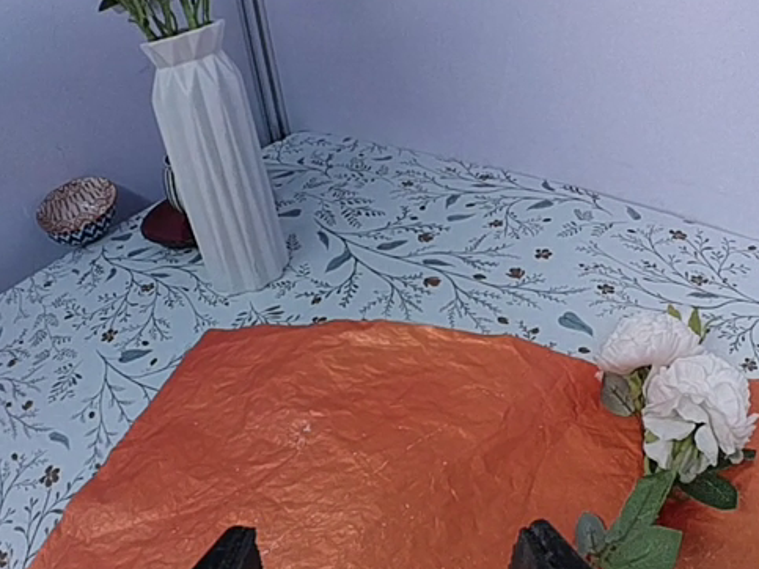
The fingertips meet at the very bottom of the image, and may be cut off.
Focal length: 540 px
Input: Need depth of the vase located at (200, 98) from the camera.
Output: 15.2 inches
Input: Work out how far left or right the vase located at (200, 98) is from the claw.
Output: 5.5 inches left
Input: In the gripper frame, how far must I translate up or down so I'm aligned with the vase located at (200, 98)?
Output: 1.9 inches up
